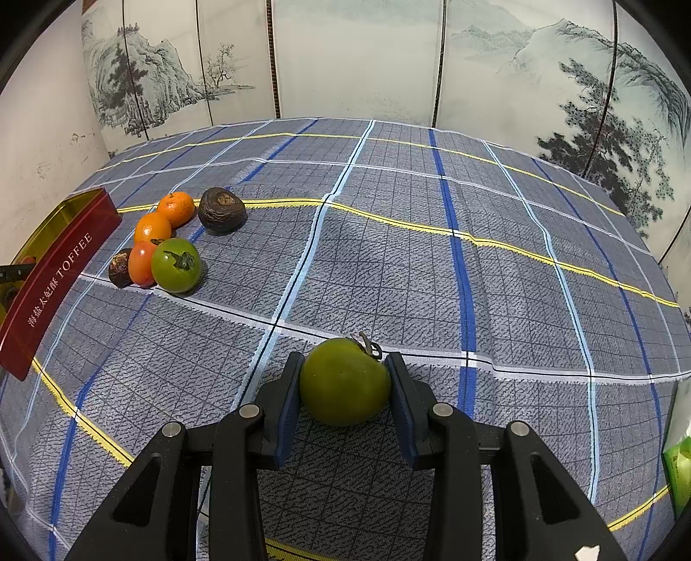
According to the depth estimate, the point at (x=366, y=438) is 103 mm from the camera.
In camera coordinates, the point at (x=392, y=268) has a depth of 166 mm.
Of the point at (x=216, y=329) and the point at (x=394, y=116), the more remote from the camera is the point at (x=394, y=116).
